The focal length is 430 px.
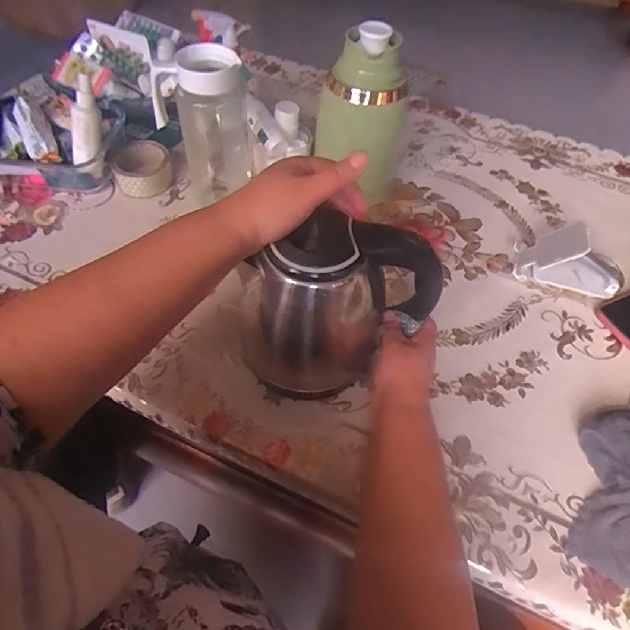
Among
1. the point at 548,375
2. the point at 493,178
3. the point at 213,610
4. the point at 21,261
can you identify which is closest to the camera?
the point at 213,610

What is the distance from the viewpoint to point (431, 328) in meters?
0.49

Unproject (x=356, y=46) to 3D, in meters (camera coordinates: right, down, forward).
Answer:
(0.052, -0.336, 0.544)

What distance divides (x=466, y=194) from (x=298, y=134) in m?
0.29

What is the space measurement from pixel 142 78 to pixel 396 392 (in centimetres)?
65.2

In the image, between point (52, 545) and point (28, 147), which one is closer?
point (52, 545)

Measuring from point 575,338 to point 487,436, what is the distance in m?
0.20

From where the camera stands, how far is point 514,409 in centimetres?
50.0

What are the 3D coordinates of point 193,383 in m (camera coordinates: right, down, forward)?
(-0.140, 0.079, 0.501)

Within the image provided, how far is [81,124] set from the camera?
0.60 meters

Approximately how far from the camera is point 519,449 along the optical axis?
0.47 m

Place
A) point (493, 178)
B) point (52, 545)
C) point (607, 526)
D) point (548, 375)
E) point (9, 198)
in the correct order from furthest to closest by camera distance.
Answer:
1. point (493, 178)
2. point (9, 198)
3. point (548, 375)
4. point (607, 526)
5. point (52, 545)

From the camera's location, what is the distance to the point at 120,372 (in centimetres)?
34.7

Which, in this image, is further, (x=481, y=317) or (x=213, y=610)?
(x=481, y=317)

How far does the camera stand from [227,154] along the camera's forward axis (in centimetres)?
66.4

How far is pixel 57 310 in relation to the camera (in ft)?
1.00

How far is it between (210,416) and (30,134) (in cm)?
48.7

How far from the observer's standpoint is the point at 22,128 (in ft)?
2.02

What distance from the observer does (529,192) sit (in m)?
0.72

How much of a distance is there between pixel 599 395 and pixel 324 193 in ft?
1.36

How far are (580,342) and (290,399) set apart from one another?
14.91 inches

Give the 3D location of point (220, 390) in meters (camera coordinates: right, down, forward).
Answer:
(-0.109, 0.087, 0.497)

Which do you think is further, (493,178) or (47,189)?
(493,178)
